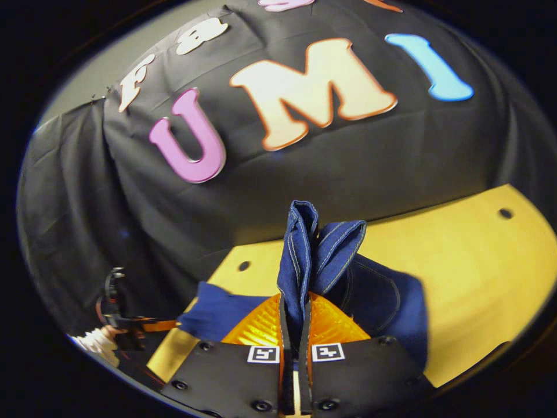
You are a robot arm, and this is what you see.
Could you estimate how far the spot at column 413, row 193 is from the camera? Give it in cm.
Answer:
About 44.1 centimetres.
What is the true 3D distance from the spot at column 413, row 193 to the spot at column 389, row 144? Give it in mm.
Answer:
About 185 millimetres.
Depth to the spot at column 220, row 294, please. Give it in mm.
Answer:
About 513 millimetres.
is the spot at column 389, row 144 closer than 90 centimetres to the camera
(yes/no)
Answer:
Yes.
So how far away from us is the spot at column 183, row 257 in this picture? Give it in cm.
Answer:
About 83.0 centimetres.
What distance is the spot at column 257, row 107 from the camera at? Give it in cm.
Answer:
About 42.7 centimetres.
